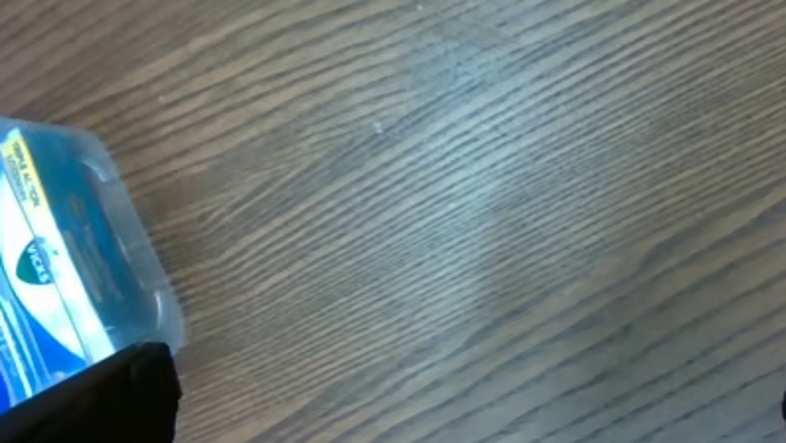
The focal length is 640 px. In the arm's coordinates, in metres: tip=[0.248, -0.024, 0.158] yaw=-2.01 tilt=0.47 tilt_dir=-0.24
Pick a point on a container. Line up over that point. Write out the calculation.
Container: pixel (6, 277)
Where the gripper would land: (516, 243)
Offset right in the image ≈ -0.202 m
Offset up in the image ≈ -0.014 m
Image right, in the arm's axes = (cos(yaw), sin(yaw)) = (cos(-2.01), sin(-2.01)) = (-0.425, -0.905)
Image up, in the arm's axes = (-sin(yaw), cos(yaw)) = (0.905, -0.425)
Move = offset right × image right + offset up × image up = -0.202 × (-0.425, -0.905) + (-0.014) × (0.905, -0.425) = (0.073, 0.189) m
New position = tip + move = (0.248, -0.024) + (0.073, 0.189) = (0.321, 0.165) m
Length of the move = √(0.073² + 0.189²) = 0.203 m
Already lined up (within 0.02 m)? 0.203 ≥ 0.02, so no
